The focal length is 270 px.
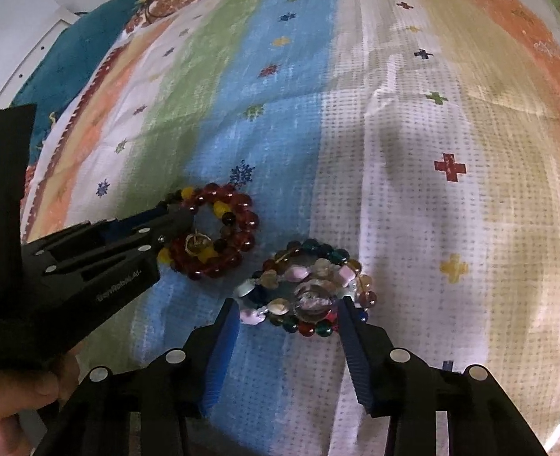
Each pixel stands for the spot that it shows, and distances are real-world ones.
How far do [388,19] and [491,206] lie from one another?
21.9 cm

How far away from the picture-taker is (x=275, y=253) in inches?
6.27

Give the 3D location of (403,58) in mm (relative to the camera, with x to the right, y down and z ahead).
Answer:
(99, -142, 173)

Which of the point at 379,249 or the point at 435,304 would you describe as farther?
the point at 379,249

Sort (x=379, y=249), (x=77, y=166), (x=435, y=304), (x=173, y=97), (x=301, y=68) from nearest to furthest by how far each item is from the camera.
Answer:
(x=435, y=304), (x=379, y=249), (x=301, y=68), (x=173, y=97), (x=77, y=166)

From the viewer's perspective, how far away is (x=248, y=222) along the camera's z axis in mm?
169

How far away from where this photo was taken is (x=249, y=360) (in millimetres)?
141

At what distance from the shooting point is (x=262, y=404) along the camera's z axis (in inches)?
5.08

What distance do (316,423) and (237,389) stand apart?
50 mm

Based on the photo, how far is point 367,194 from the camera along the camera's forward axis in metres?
0.148

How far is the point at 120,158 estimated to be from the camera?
10.50 inches

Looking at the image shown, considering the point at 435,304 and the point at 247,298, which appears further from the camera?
the point at 247,298

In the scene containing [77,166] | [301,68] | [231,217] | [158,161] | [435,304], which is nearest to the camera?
[435,304]

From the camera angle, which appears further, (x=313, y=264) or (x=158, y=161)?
(x=158, y=161)

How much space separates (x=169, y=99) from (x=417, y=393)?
335mm

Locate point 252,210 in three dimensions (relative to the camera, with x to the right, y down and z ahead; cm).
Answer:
(-1.8, -1.2, 17.6)

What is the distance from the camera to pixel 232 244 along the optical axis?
0.559 ft

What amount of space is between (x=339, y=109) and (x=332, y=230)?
9.1cm

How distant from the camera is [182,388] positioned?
0.061m

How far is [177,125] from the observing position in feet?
0.807

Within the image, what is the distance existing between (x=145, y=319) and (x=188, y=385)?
137mm

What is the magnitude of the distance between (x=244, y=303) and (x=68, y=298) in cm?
9.6

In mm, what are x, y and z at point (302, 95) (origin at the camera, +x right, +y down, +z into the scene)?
(16, -104, 194)
